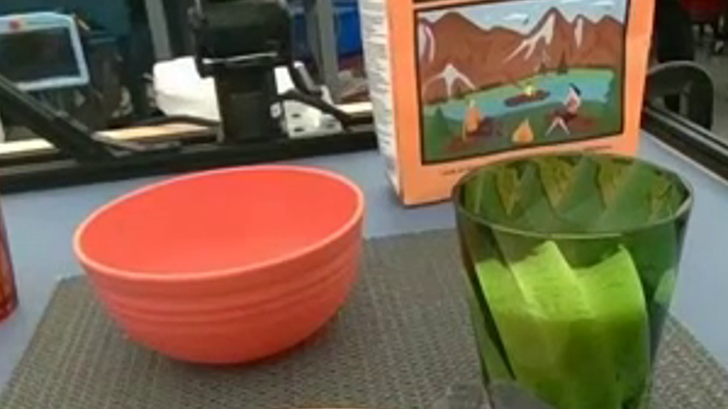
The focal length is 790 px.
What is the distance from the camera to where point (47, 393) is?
404 millimetres

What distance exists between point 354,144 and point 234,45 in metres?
0.137

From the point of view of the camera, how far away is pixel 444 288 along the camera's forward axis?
1.552ft

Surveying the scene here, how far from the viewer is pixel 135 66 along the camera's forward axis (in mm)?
2692

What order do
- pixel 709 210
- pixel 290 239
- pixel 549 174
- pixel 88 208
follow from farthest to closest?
pixel 88 208, pixel 709 210, pixel 290 239, pixel 549 174

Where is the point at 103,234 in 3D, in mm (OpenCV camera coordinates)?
(-139, 17, 428)

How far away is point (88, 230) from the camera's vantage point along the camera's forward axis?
0.417 metres

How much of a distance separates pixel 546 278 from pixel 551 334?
2.2cm

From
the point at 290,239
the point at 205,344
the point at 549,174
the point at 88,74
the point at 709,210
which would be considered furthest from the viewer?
the point at 88,74

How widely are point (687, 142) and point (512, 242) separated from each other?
44.8cm

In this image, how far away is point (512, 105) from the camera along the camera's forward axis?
576 millimetres

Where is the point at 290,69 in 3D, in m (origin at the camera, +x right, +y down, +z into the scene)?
(-0.068, -0.127, 0.770)

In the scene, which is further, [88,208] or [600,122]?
[88,208]

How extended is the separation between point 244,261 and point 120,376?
0.105 metres

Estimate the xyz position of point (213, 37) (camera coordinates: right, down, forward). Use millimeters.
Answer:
(-127, -140, 688)

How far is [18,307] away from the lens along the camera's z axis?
19.75 inches

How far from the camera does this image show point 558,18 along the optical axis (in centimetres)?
55.9

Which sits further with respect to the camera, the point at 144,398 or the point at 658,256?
the point at 144,398

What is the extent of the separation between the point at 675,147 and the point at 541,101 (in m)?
0.168

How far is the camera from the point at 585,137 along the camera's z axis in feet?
1.953

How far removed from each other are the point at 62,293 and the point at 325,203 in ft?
0.626

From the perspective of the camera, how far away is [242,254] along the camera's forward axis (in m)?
0.484

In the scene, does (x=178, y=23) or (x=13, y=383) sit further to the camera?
(x=178, y=23)
